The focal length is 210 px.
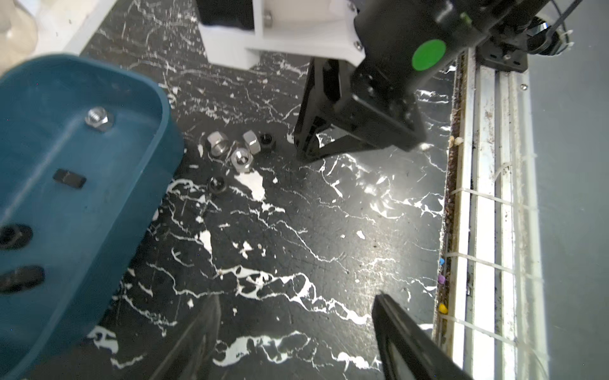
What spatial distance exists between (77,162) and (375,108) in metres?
0.31

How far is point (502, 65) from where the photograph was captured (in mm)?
314

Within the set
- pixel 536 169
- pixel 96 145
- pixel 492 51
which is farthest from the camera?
pixel 492 51

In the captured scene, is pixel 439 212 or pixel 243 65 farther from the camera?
pixel 439 212

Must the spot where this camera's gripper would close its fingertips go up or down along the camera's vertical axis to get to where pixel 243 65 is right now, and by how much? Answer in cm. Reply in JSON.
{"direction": "up", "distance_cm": 12.5}

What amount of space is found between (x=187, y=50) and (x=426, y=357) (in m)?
0.38

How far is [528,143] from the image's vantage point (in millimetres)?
280

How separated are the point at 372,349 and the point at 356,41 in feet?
0.79

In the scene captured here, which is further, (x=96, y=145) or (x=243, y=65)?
(x=96, y=145)

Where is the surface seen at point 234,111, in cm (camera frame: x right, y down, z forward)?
(-8.1, -8.7, 27.3)

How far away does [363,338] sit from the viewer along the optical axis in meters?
0.20

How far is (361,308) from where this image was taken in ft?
0.69

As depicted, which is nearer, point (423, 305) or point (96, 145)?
point (423, 305)

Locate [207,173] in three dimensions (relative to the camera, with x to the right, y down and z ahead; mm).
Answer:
(-103, -11, 245)

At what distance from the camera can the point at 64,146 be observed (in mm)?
242

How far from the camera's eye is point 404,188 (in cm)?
25.3

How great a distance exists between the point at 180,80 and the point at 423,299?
376 mm

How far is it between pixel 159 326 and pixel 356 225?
0.691ft

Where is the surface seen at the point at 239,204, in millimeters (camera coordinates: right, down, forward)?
(-65, 21, 235)

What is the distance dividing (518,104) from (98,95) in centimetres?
54.1

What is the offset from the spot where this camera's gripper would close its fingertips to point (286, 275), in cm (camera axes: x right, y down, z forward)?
(-1.2, 3.6, 12.0)

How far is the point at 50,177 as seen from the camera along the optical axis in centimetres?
23.0

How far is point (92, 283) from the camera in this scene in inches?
6.18

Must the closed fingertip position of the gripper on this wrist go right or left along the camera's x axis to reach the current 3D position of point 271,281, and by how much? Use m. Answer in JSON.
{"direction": "left", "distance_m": 0.027}

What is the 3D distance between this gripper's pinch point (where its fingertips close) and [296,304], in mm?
127

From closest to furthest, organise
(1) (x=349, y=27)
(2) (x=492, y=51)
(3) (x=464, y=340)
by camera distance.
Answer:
1. (1) (x=349, y=27)
2. (3) (x=464, y=340)
3. (2) (x=492, y=51)

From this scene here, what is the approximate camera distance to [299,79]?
0.969 feet
